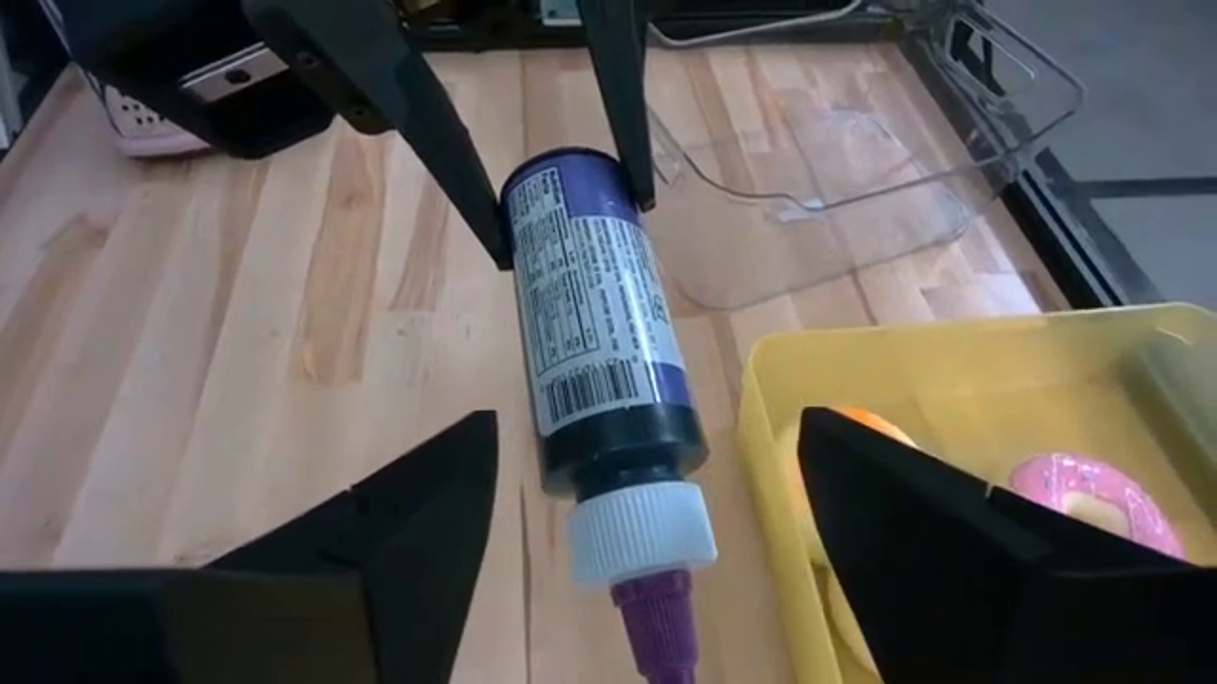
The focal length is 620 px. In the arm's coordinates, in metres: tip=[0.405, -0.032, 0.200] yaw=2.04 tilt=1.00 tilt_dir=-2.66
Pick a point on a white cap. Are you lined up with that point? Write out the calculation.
White cap: pixel (639, 532)
Going straight down, the gripper lands at: (667, 445)
Error right in the image ~ -0.005 m
Error up in the image ~ -0.014 m
Image right, in the arm's axes = (cos(yaw), sin(yaw)) = (cos(2.04), sin(2.04)) = (-0.452, 0.892)
Image up, in the arm's axes = (-sin(yaw), cos(yaw)) = (-0.892, -0.452)
Move = error right * image right + error up * image up = -0.005 * (-0.452, 0.892) + (-0.014) * (-0.892, -0.452) = (0.015, 0.002) m
New position = tip + move = (0.405, -0.032) + (0.015, 0.002) = (0.420, -0.030) m
Distance to move = sqrt(0.015**2 + 0.002**2) = 0.015 m
Lined up (within 0.02 m)? 0.015 < 0.02, so yes
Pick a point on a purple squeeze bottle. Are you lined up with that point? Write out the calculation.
Purple squeeze bottle: pixel (618, 426)
Going straight down, the gripper lands at: (667, 445)
Error right in the image ~ -0.009 m
Error up in the image ~ 0.002 m
Image right, in the arm's axes = (cos(yaw), sin(yaw)) = (cos(2.04), sin(2.04)) = (-0.452, 0.892)
Image up, in the arm's axes = (-sin(yaw), cos(yaw)) = (-0.892, -0.452)
Move = error right * image right + error up * image up = -0.009 * (-0.452, 0.892) + 0.002 * (-0.892, -0.452) = (0.002, -0.009) m
New position = tip + move = (0.405, -0.032) + (0.002, -0.009) = (0.407, -0.041) m
Distance to move = sqrt(0.002**2 + (-0.009)**2) = 0.009 m
Lined up (within 0.02 m)? 0.009 < 0.02, so yes
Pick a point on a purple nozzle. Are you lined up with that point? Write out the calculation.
Purple nozzle: pixel (653, 601)
Going straight down, the gripper lands at: (667, 445)
Error right in the image ~ -0.003 m
Error up in the image ~ -0.024 m
Image right, in the arm's axes = (cos(yaw), sin(yaw)) = (cos(2.04), sin(2.04)) = (-0.452, 0.892)
Image up, in the arm's axes = (-sin(yaw), cos(yaw)) = (-0.892, -0.452)
Move = error right * image right + error up * image up = -0.003 * (-0.452, 0.892) + (-0.024) * (-0.892, -0.452) = (0.023, 0.008) m
New position = tip + move = (0.405, -0.032) + (0.023, 0.008) = (0.428, -0.024) m
Distance to move = sqrt(0.023**2 + 0.008**2) = 0.024 m
Lined up (within 0.02 m)? 0.024 >= 0.02, so no
